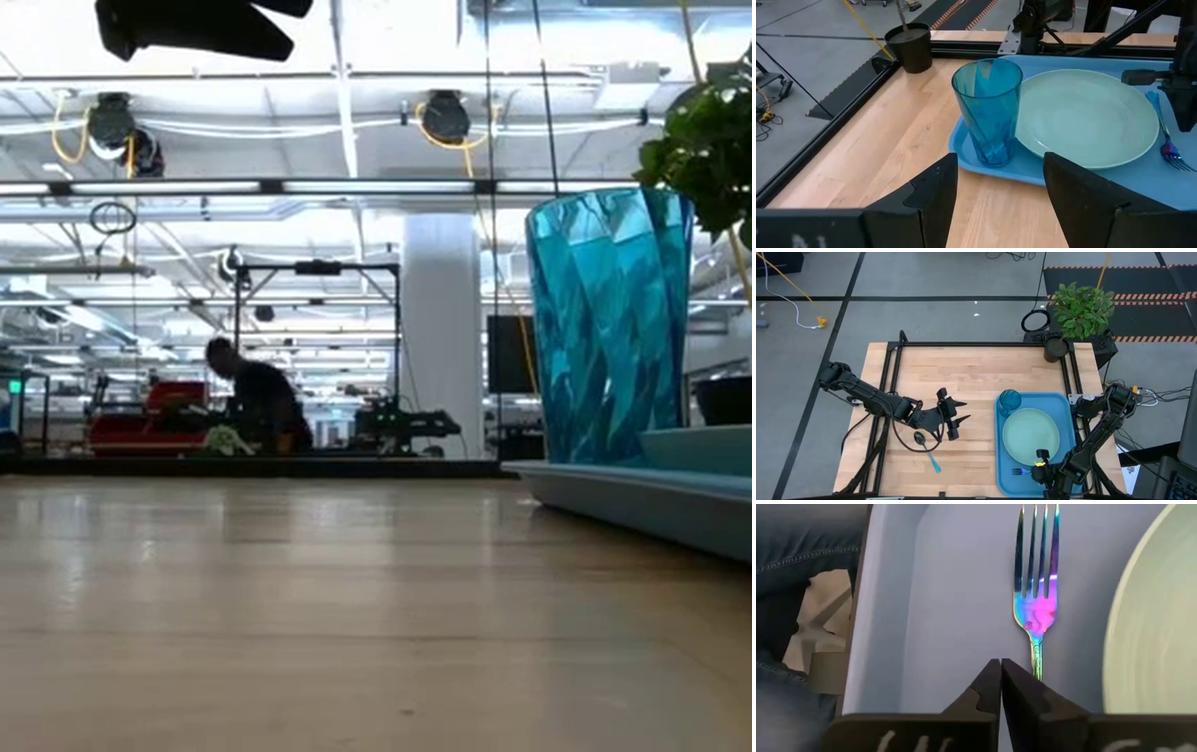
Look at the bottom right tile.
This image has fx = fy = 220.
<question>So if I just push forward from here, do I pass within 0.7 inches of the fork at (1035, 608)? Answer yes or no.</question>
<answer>No.</answer>
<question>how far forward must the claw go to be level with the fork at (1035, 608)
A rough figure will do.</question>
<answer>1 inch.</answer>
